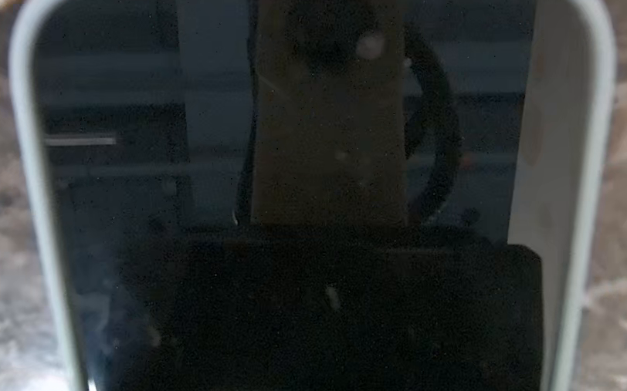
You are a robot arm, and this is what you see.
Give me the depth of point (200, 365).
8.1 centimeters
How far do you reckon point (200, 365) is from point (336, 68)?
4.8 centimeters
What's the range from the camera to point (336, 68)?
7.4 centimeters
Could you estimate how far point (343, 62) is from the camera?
7.4 centimeters
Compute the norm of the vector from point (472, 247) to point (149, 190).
5.0 centimeters
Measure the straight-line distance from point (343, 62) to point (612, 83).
3.9 centimeters
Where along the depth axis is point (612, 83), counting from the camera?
7.4 centimeters
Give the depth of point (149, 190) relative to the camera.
7.9 centimeters
